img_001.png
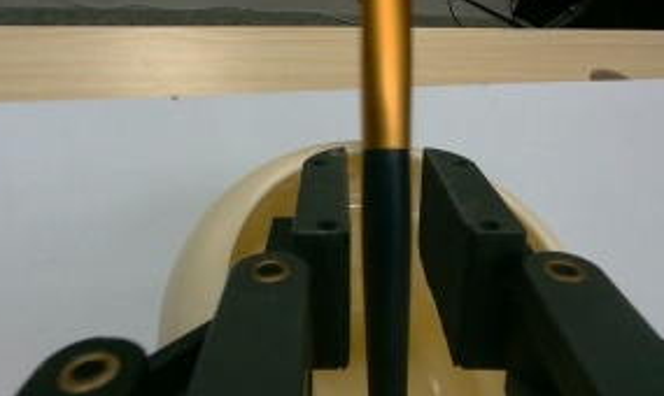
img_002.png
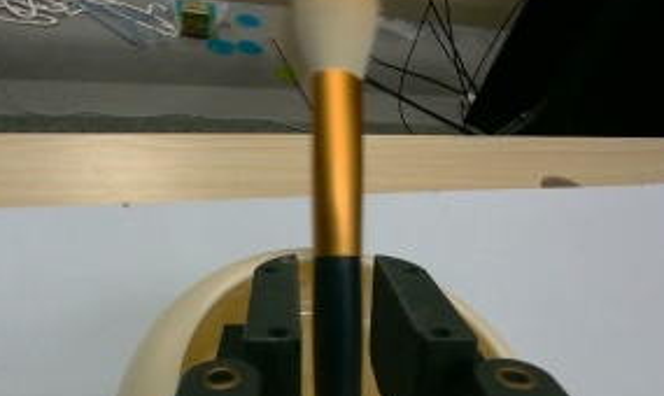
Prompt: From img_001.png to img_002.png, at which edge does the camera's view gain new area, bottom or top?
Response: top

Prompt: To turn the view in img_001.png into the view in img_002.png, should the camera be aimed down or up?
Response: up

